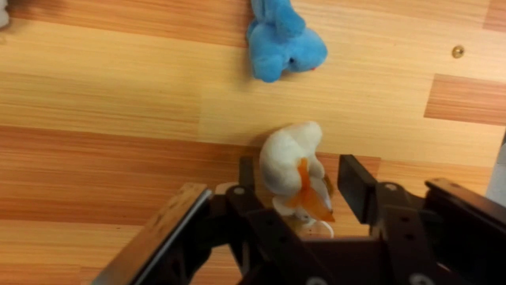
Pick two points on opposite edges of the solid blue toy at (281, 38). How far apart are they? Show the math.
Actual size ≈ 3.8 cm
Opposite edges: (247, 43), (317, 34)
Apparent size = √((317 − 247)² + (43 − 34)²) = 71 px
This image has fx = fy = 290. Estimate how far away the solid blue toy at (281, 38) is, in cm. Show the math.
Depth = focal length × actual size ÷ apparent size = 290 × 3.8 ÷ 71 = 15.5 cm
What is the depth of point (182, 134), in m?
0.195
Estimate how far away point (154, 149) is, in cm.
19.6
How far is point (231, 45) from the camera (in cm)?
18.4
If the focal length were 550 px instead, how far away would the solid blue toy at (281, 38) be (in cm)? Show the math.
Depth = focal length × actual size ÷ apparent size = 550 × 3.8 ÷ 71 = 29.4 cm
